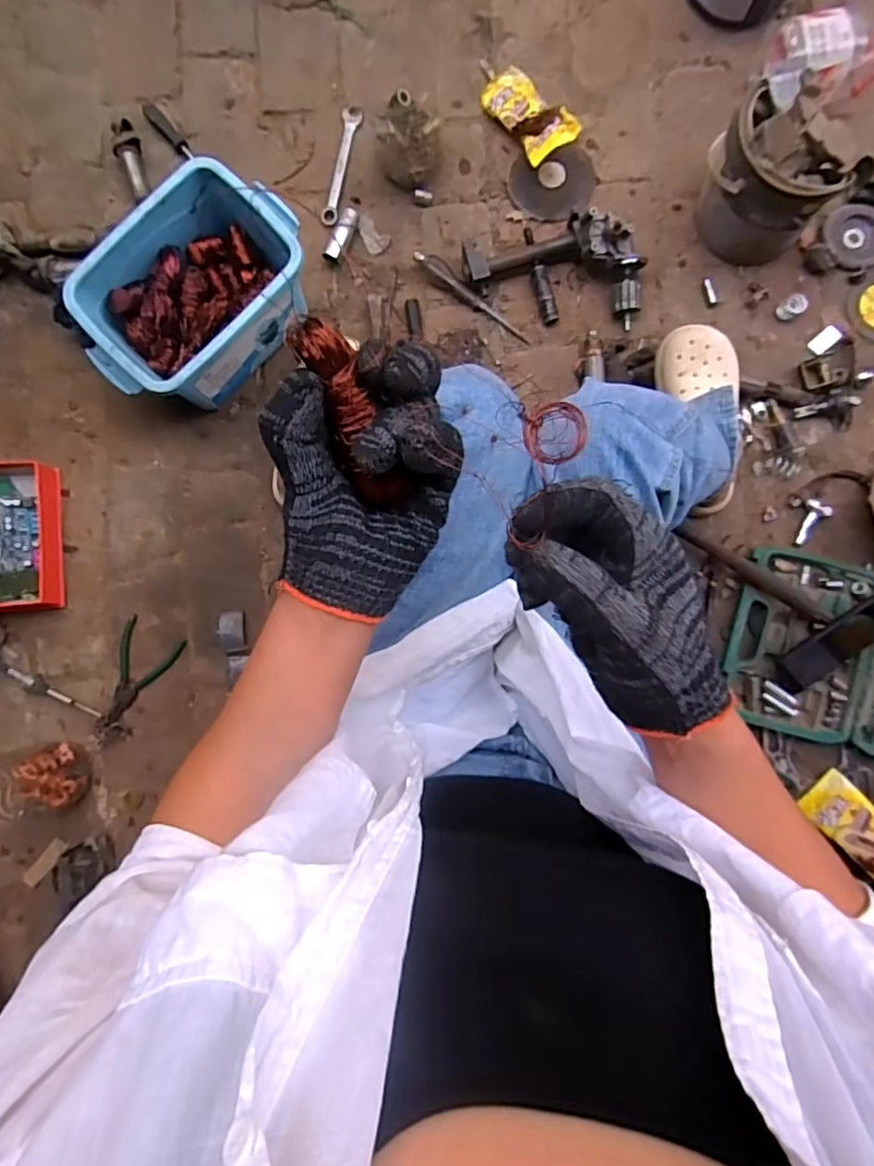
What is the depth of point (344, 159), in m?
0.857
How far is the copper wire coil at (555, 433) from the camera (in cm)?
33.0
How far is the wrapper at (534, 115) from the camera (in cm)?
83.7
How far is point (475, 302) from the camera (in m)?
0.848
